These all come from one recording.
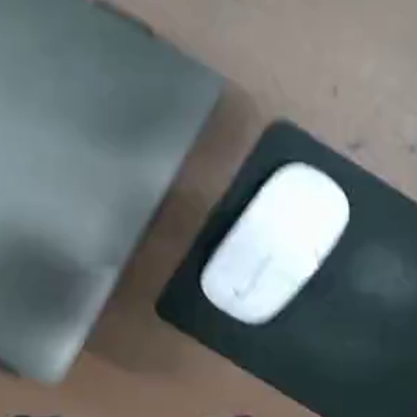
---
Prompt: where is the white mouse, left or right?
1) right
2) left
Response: 1

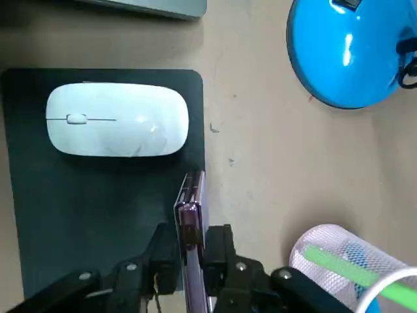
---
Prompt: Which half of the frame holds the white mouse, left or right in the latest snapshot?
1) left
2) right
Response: 1

